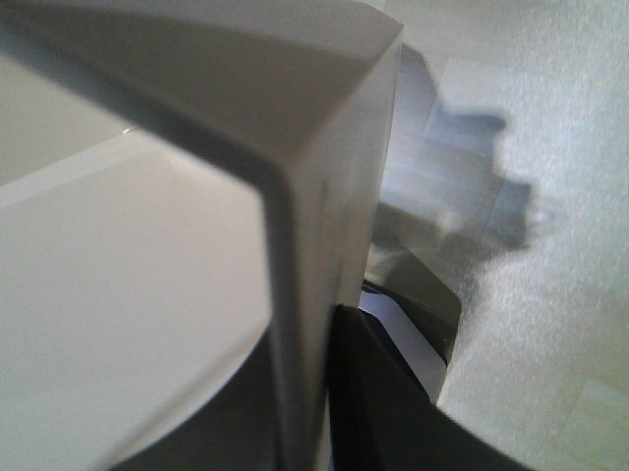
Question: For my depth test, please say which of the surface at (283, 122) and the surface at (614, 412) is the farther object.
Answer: the surface at (614, 412)

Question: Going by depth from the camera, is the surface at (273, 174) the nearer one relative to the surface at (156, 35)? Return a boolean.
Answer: true

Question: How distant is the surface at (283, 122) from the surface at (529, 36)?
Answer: 76.1 cm

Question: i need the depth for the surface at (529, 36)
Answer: 72.1 cm

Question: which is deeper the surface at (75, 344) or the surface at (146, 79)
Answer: the surface at (75, 344)

